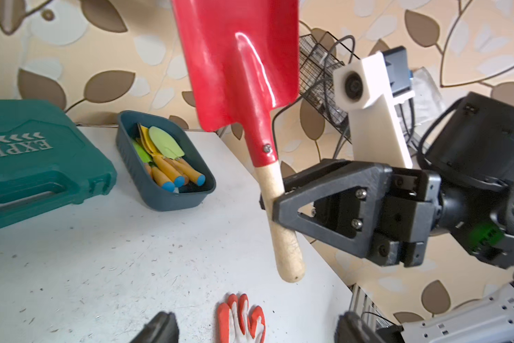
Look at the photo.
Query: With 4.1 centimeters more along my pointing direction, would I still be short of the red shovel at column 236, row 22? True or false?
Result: True
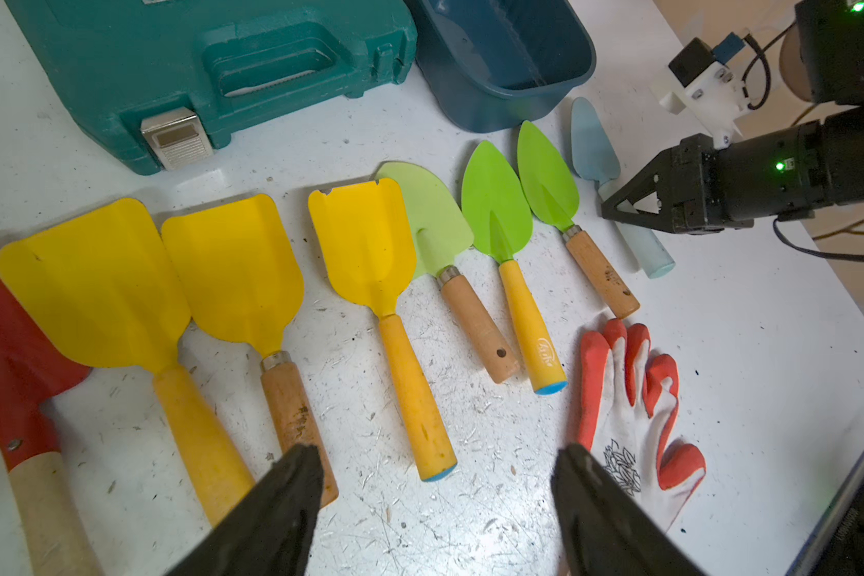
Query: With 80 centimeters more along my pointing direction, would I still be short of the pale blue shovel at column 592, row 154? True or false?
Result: False
